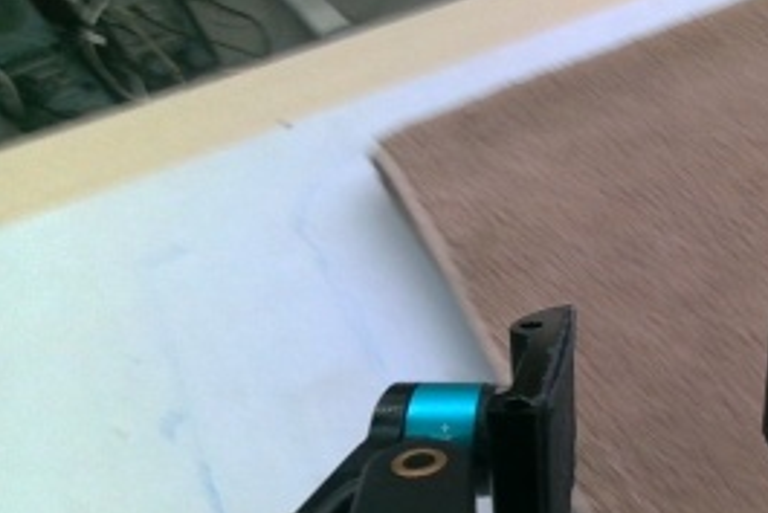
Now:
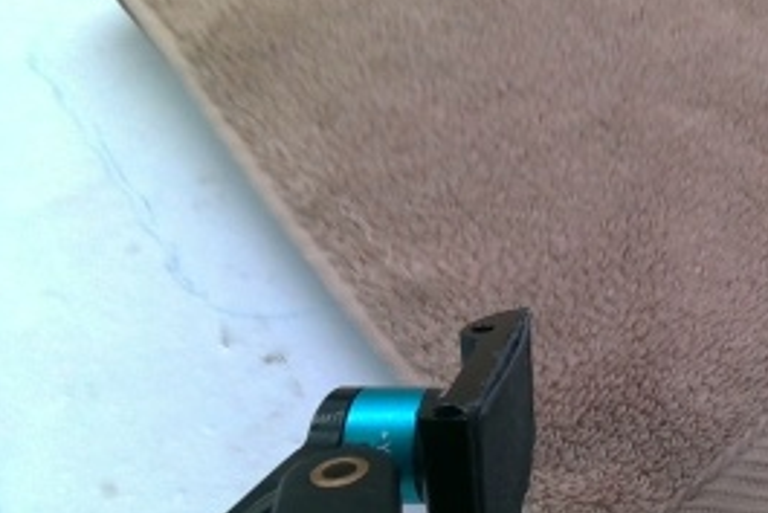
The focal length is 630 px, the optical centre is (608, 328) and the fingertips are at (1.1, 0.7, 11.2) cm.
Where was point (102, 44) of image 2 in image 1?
[360, 212]
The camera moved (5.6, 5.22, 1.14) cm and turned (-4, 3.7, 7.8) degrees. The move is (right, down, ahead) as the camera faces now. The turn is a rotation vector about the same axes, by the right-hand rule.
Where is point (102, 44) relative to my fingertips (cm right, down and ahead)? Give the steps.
In image 1: (360, 212)
Lens distortion: small
Corrected for the turn = (360, 212) rotated by (4, -3.7, -7.8) degrees = (291, 201)
Disparity in x = 291 − 102 = 189 px
Pixels from centre = 291 − 608 = -317 px
Depth = (focal length × move right − pixels from centre × move ahead) / disparity = (630 × 5.6 − (-317) × 1.14) / 189 = (3528 − (-361.38)) / 189 = 3889.38 / 189 = 20.6 cm
Right of the camera ≈ -16.7 cm
Down from the camera ≈ -9.4 cm
Offset = (right, down, depth) − fingertips = (-16.7, -9.4, 20.6) − (1.1, 0.7, 11.2) = (-17.8, -10.1, 9.4) cm
Is that point where the fingertips would close? no
